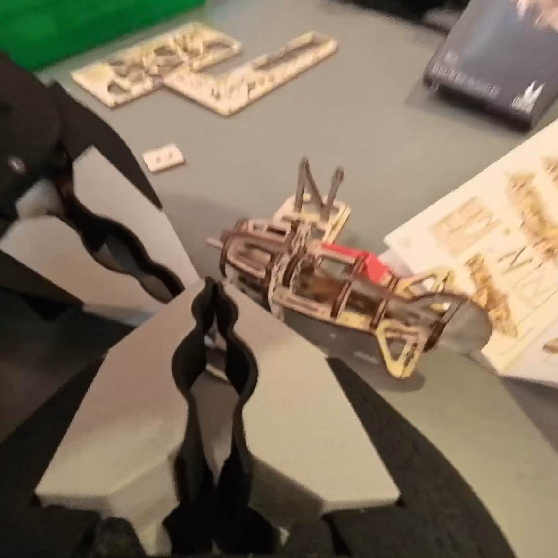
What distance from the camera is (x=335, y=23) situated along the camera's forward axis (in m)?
0.489

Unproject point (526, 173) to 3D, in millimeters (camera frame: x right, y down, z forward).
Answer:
(143, -59, 267)

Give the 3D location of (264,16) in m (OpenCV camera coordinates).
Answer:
(-0.028, -0.310, 0.506)

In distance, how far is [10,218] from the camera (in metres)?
0.150

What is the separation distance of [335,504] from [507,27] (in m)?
0.382

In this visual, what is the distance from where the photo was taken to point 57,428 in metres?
0.067

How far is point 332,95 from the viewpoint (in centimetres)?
38.7

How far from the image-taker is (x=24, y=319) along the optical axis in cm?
20.9

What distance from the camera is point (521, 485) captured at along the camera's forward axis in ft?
0.568

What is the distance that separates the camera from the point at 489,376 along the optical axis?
0.680 feet

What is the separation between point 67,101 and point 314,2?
0.462 m

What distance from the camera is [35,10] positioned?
0.385 m

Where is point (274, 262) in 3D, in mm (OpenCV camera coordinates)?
(-5, -6, 181)

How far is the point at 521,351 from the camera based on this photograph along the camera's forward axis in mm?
215

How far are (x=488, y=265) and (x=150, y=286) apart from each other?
192 millimetres
